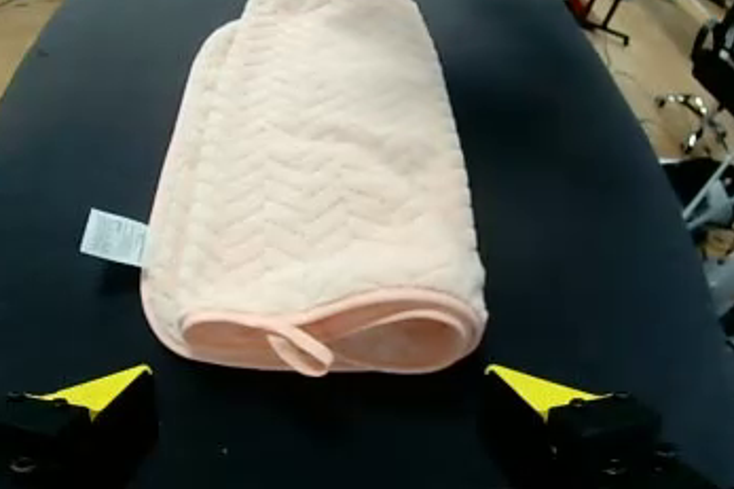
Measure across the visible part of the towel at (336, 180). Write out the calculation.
True size ~ 20.9 cm
Endpoints: (161, 180), (466, 180)
Size in pixels = 466 - 161 = 305 px
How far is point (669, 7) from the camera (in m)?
2.507
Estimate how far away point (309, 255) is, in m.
0.238
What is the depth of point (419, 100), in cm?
32.3
